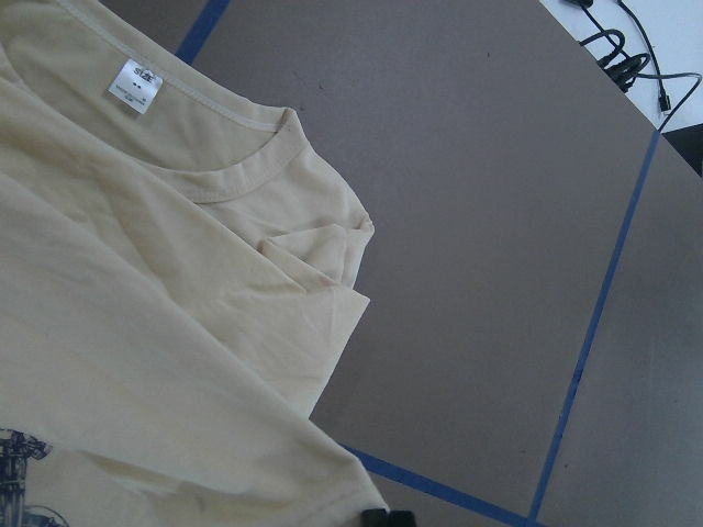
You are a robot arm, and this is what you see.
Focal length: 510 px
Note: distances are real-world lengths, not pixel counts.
* **distance from the spot at pixel (181, 507) to the spot at pixel (519, 313):** 0.299 metres
* **estimated 3D distance, the spot at pixel (358, 69) to the spot at pixel (359, 452):** 0.261 metres
* **the spot at pixel (632, 176) → the spot at pixel (37, 320) length:** 0.507 metres
